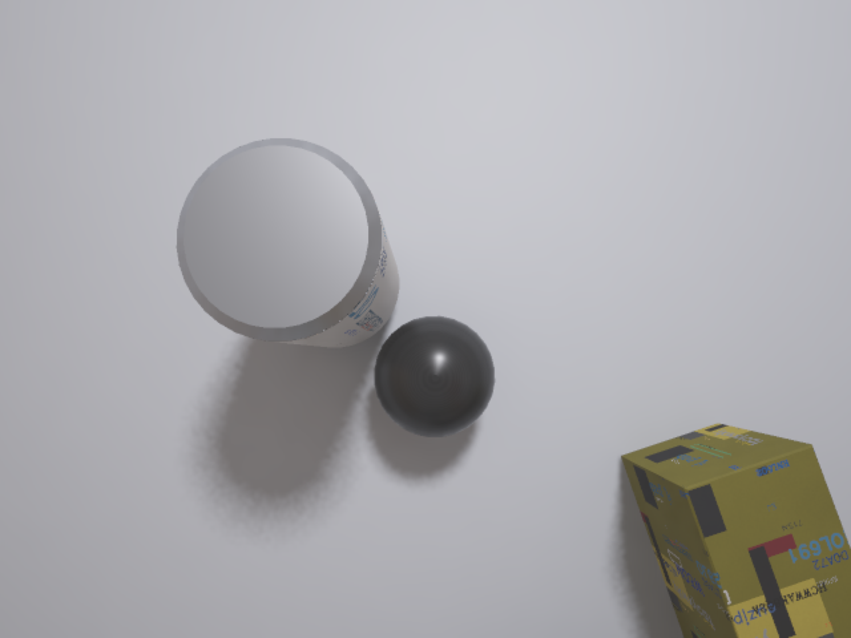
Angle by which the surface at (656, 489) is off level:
90 degrees
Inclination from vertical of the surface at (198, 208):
89 degrees
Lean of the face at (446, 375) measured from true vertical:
81 degrees
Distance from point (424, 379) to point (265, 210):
10 centimetres
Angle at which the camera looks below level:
86 degrees
